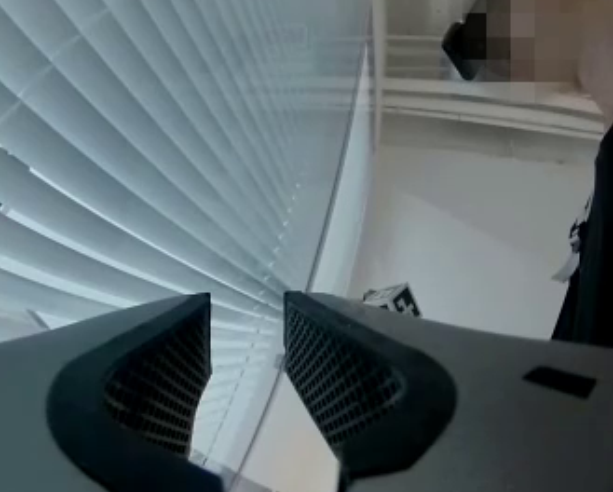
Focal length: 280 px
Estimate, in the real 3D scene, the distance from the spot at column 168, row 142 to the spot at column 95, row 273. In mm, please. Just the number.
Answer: 118
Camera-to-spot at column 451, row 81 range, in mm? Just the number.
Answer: 1659
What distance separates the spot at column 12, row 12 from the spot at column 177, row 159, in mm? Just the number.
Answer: 165
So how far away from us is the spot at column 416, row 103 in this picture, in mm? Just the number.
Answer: 1862
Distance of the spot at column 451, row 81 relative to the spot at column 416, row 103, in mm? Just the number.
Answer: 298
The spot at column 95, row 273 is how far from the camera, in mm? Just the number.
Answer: 176
